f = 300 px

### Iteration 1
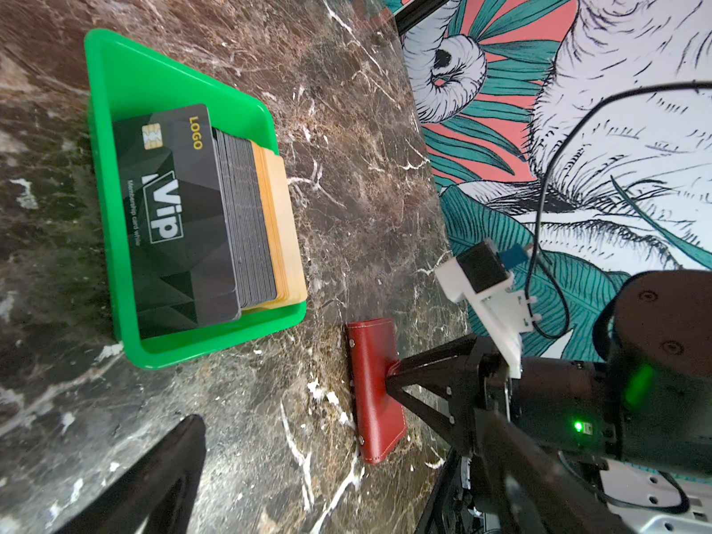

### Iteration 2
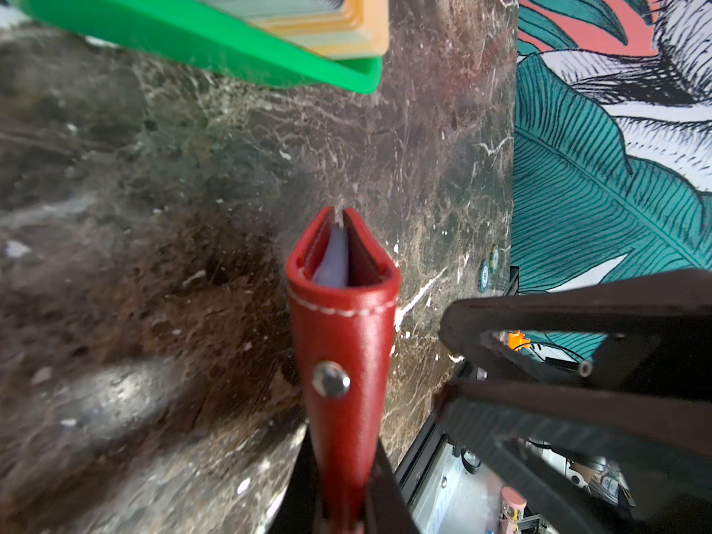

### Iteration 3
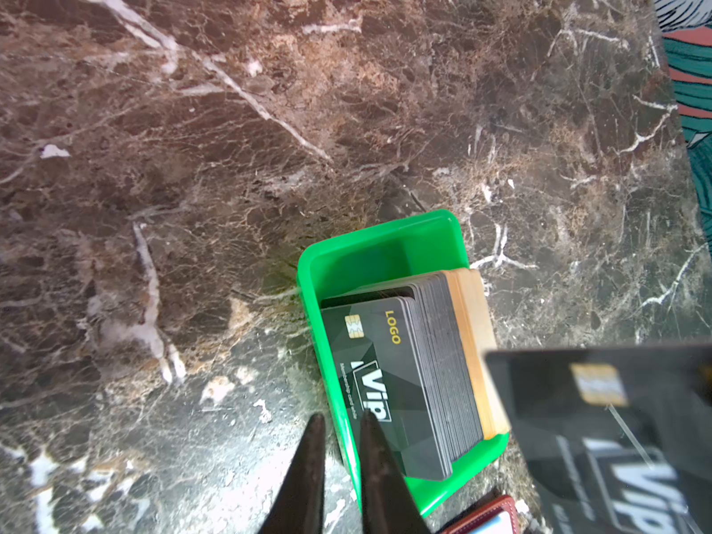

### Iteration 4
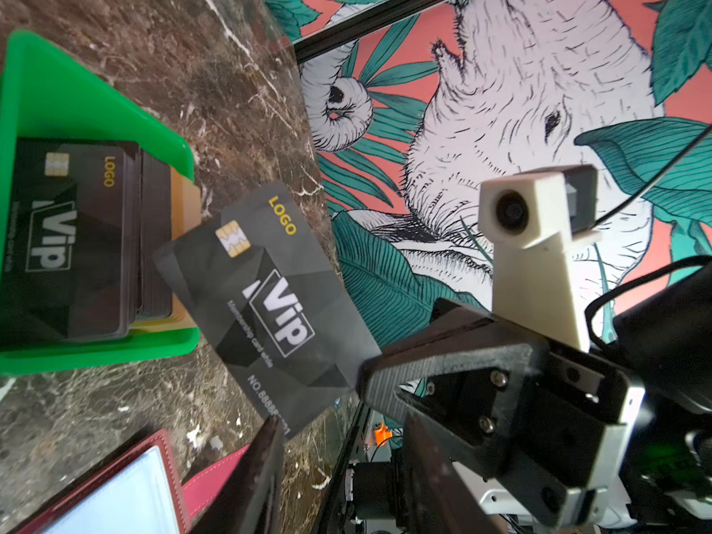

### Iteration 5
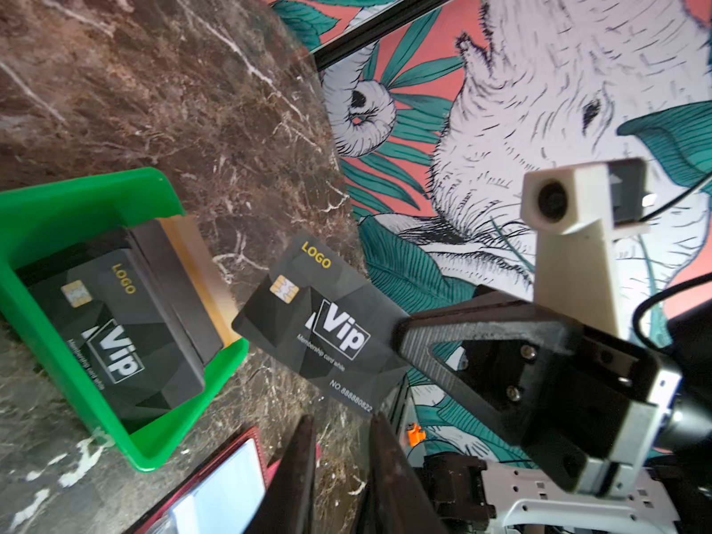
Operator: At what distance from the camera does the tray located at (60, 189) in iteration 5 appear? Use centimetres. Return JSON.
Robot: {"answer_cm": 12.9}
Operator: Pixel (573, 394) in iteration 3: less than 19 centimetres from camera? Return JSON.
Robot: {"answer": true}
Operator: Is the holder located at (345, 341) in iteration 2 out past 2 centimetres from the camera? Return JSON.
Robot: {"answer": true}
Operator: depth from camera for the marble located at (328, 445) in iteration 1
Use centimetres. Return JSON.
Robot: {"answer_cm": 23.1}
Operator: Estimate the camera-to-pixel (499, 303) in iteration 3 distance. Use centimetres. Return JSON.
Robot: {"answer_cm": 24.0}
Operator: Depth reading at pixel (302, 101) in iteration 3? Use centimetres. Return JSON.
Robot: {"answer_cm": 17.2}
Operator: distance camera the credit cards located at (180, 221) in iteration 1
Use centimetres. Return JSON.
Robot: {"answer_cm": 13.5}
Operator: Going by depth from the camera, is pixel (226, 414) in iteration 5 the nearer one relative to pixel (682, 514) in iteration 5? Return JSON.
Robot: {"answer": true}
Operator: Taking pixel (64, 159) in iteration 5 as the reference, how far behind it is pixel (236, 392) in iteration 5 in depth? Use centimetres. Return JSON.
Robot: {"answer_cm": 8.8}
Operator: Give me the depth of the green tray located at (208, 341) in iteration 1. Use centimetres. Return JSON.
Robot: {"answer_cm": 13.0}
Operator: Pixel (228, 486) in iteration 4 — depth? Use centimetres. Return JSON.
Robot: {"answer_cm": 6.6}
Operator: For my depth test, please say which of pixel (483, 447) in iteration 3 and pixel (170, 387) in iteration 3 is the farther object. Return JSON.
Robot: {"answer": "pixel (483, 447) in iteration 3"}
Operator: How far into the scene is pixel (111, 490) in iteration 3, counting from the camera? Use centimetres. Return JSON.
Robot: {"answer_cm": 12.5}
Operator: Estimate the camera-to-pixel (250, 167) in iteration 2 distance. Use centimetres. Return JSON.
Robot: {"answer_cm": 10.8}
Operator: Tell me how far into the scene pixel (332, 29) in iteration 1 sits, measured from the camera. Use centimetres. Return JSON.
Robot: {"answer_cm": 37.2}
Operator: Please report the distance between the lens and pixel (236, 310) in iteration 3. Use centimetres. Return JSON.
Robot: {"answer_cm": 15.1}
